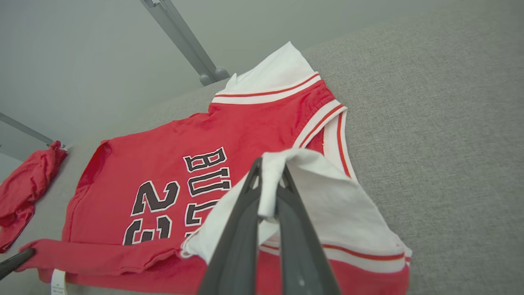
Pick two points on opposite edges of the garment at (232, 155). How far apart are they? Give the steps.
Real span ≈ 39.6 cm
Opposite edges: (66, 276), (326, 87)
Span in the image = √((326 - 66)² + (276 - 87)²) = 321 px
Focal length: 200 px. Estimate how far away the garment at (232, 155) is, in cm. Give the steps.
Depth = focal length · real span / span in the image = 200 · 39.6 / 321 = 24.7 cm
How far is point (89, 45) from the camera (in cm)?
62.5
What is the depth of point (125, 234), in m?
0.250
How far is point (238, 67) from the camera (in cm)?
68.4
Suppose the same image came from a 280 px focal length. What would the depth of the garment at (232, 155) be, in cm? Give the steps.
Depth = focal length · real span / span in the image = 280 · 39.6 / 321 = 34.5 cm
